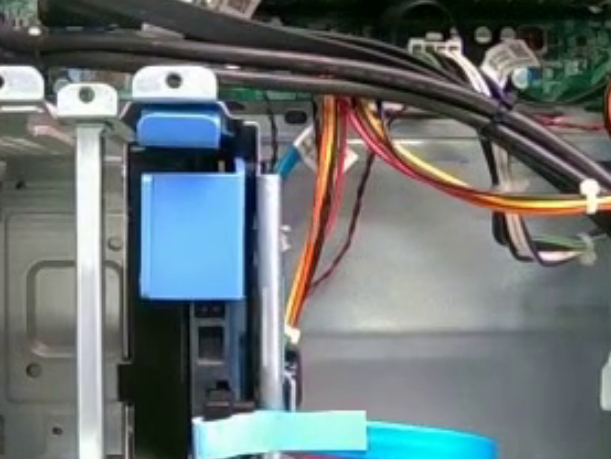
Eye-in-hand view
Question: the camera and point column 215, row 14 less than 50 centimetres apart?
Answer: Yes

